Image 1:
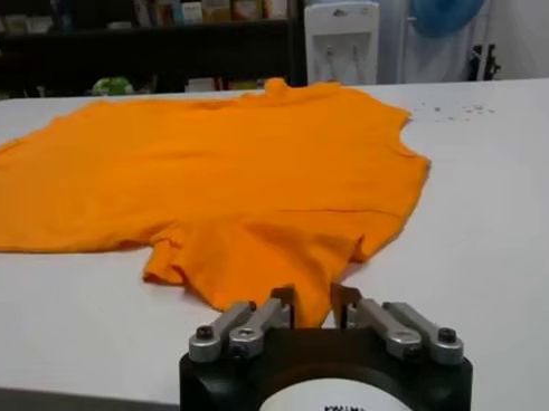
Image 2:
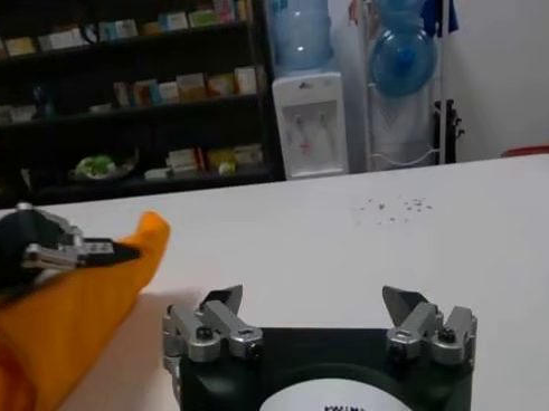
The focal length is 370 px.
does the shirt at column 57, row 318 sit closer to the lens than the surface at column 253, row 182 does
Yes
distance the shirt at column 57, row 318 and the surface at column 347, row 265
29.3 centimeters
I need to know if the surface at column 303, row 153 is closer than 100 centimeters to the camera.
No
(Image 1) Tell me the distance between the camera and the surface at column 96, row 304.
23.9 centimeters
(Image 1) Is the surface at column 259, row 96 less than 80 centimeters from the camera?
Yes
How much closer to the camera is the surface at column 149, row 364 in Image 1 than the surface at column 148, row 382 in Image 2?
13.3 centimeters
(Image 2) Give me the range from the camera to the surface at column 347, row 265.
43.5 centimeters
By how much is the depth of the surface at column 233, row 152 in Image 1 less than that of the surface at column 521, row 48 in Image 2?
123.8 centimeters
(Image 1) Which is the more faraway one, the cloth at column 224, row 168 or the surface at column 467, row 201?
The cloth at column 224, row 168
